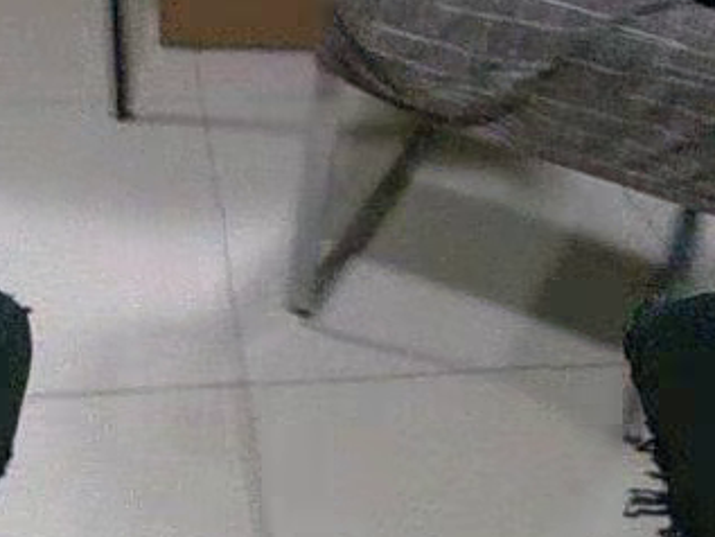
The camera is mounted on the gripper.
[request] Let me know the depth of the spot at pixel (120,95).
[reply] About 119.1 centimeters
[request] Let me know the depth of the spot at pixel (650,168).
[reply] About 70.3 centimeters
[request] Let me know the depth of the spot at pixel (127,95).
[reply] About 120.1 centimeters
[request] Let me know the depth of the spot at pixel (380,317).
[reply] About 98.9 centimeters
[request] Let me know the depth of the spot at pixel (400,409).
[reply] About 90.1 centimeters
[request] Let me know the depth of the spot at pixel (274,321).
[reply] About 96.6 centimeters
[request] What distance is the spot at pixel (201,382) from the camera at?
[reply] About 89.7 centimeters
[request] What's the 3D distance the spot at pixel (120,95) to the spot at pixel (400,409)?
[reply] About 58.8 centimeters
